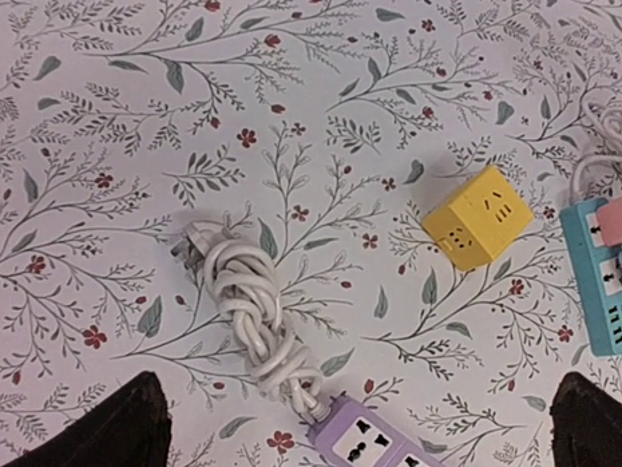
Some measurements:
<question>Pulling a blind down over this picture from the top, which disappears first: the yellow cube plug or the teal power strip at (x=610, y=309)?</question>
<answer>the yellow cube plug</answer>
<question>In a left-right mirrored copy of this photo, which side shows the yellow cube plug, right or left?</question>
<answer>left</answer>
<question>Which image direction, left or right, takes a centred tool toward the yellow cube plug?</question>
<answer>right</answer>
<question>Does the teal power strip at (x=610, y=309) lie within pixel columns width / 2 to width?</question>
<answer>yes</answer>
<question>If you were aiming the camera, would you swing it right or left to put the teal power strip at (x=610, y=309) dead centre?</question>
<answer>right</answer>
